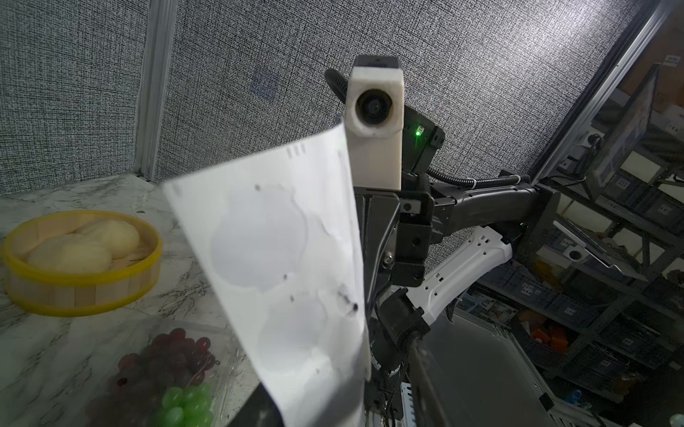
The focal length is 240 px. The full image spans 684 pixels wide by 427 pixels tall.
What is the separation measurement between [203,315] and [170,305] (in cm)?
5.2

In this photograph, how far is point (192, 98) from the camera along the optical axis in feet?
2.061

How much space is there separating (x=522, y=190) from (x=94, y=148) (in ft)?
2.879

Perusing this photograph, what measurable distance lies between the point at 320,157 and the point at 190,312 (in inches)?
17.95

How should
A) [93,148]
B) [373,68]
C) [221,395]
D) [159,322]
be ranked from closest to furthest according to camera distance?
[373,68]
[221,395]
[159,322]
[93,148]

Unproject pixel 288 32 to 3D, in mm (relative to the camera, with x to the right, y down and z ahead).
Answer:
(-146, -414, 568)

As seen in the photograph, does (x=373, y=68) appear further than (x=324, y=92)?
No

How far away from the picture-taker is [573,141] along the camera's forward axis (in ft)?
1.941

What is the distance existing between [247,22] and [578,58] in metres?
0.782

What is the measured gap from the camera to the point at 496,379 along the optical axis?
608 millimetres

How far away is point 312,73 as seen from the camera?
1.952 feet

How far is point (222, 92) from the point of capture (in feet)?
2.036

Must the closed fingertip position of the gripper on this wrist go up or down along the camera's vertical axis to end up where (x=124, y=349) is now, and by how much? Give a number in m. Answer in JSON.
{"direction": "down", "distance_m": 0.112}

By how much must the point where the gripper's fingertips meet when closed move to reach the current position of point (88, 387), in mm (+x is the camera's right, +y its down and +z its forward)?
(-298, 130, 175)

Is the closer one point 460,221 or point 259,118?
point 460,221

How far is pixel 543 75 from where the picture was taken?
572mm

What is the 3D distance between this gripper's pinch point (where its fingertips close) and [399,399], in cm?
42.7

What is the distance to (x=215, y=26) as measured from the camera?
1.875 ft

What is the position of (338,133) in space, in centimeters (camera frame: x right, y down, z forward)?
(-0.3, -2.1, 6.2)

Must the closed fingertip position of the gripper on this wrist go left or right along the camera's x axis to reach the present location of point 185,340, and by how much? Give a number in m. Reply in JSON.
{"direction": "left", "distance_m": 0.206}

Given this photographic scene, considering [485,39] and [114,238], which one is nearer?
[114,238]

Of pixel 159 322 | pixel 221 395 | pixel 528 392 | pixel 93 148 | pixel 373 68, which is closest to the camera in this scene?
pixel 373 68

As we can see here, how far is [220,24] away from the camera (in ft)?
1.868

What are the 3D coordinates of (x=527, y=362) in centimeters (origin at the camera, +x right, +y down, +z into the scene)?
(55.0, 42.0, 73.9)

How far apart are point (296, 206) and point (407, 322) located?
42.3 cm

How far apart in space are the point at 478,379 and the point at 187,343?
0.626 m

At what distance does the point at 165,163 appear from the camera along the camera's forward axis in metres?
0.690
